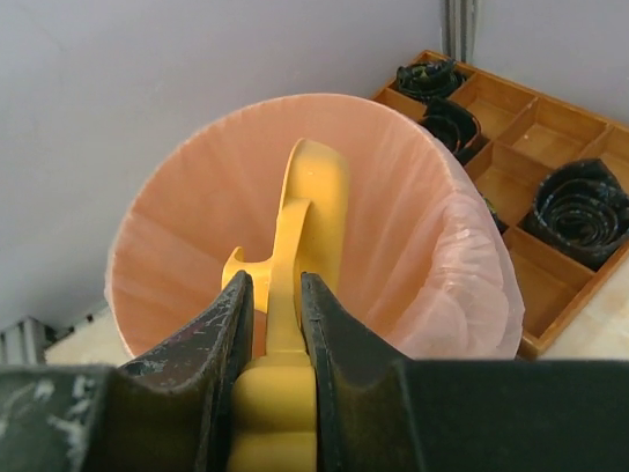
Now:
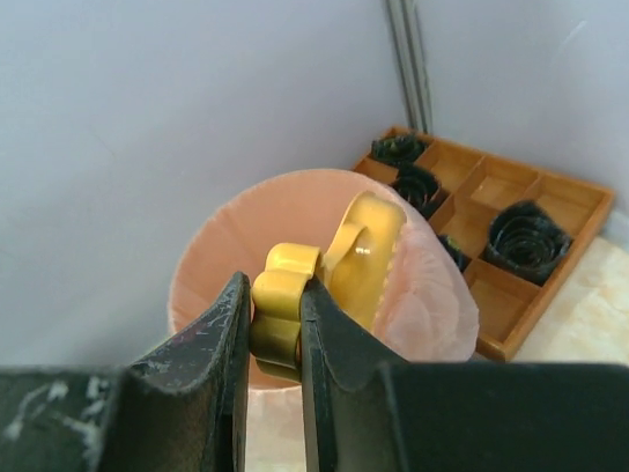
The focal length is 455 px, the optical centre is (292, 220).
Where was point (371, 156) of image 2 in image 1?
[394, 86]
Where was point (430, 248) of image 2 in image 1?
[477, 218]
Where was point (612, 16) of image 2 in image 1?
out of view
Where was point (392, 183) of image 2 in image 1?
[420, 121]
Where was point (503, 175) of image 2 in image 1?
[557, 124]
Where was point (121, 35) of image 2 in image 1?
out of view
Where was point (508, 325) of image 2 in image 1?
[542, 312]
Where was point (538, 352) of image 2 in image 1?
[574, 348]
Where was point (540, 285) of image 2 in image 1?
[594, 269]
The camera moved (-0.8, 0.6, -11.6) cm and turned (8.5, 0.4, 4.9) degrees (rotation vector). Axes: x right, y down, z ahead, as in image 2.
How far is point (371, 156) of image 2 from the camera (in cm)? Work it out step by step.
In image 1: (394, 86)
Lens distortion: small
Corrected for the turn = (394, 86) rotated by (-8.5, -0.4, -4.9) degrees = (379, 149)
Disparity in x = 379 - 371 = 8 px, too small to triangulate
Depth by eye ≈ 74.7 cm
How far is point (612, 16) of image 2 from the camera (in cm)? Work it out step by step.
In image 1: out of view, so can't triangulate
Depth by eye ≈ 43.5 cm
